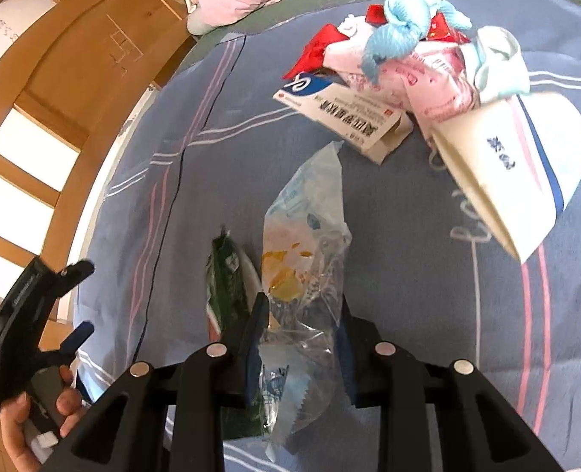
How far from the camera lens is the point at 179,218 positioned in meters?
0.261

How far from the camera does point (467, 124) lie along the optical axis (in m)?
0.107

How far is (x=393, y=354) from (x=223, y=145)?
0.265 m

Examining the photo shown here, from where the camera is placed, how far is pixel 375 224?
15.6 cm

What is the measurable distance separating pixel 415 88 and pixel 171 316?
0.272m

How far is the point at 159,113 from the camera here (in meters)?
0.451

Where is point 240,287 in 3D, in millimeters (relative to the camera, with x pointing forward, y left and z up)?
(173, 34, -34)

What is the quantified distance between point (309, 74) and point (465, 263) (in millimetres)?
211

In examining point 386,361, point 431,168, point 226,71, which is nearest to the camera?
point 386,361

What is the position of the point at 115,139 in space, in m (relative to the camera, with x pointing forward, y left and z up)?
(0.503, 0.428, 0.230)

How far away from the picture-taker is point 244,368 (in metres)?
0.073

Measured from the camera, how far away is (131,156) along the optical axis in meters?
0.443

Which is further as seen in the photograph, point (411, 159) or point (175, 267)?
point (175, 267)

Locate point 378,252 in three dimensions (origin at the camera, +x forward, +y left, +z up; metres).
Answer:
(0.148, -0.052, -0.010)

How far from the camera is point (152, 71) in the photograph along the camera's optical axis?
576 millimetres

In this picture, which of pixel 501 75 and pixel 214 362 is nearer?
pixel 214 362

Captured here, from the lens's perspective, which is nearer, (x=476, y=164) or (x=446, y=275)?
(x=476, y=164)

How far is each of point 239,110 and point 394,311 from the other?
27.4cm

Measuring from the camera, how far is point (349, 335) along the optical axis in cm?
8.7

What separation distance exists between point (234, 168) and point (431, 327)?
0.697 ft

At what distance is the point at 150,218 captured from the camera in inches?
11.58

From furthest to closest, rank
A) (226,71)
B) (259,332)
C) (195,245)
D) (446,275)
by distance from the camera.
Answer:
(226,71) → (195,245) → (446,275) → (259,332)

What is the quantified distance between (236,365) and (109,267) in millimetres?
352
